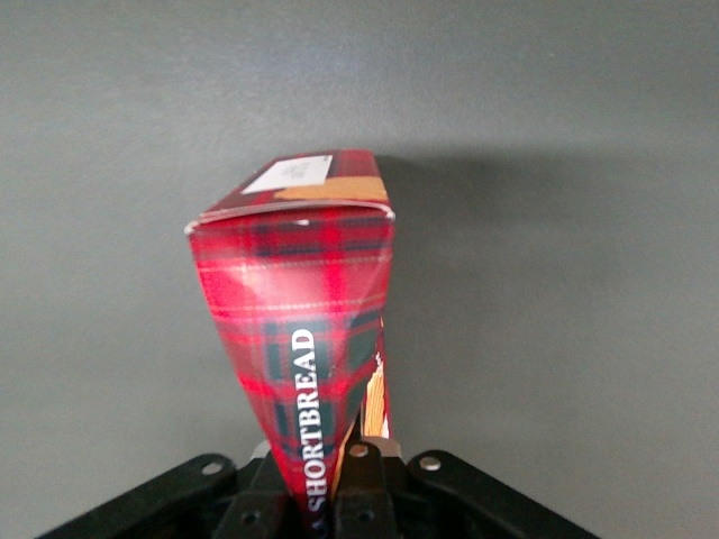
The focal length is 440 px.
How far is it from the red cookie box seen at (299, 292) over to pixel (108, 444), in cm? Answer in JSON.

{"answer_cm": 25.7}

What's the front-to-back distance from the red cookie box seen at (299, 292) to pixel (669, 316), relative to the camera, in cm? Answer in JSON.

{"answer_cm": 15.1}

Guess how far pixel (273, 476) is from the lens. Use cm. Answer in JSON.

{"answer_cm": 10.4}

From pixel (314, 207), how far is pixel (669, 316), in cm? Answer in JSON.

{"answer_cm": 23.1}

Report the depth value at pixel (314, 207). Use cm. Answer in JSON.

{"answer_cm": 7.6}

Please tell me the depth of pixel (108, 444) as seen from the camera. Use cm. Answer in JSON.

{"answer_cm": 26.5}

